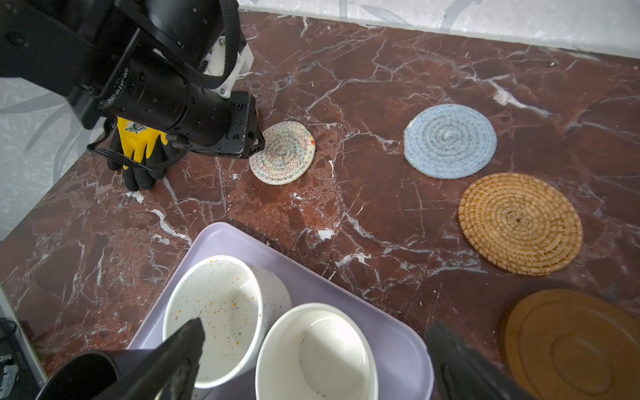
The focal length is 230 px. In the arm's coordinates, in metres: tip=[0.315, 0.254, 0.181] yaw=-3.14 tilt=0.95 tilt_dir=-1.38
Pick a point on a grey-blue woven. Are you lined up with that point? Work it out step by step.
Grey-blue woven: pixel (450, 140)
Going straight down, the gripper lands at: (349, 324)
Gap right in the image ≈ 0.145 m
Gap up in the image ≈ 0.197 m
Image right, in the arm's axes = (cos(yaw), sin(yaw)) = (cos(-3.14), sin(-3.14)) = (-1.000, -0.002)
Image up, in the arm's axes = (-sin(yaw), cos(yaw)) = (0.002, -1.000)
Move = gap right × image right + gap up × image up = 0.145 × (-1.000, -0.002) + 0.197 × (0.002, -1.000) = (-0.145, -0.197) m
New position = tip + move = (0.315, 0.254) + (-0.145, -0.197) = (0.170, 0.057) m
Length of the move = √((-0.145)² + (-0.197)²) = 0.245 m
Lined up (within 0.02 m)? 0.245 ≥ 0.02, so no
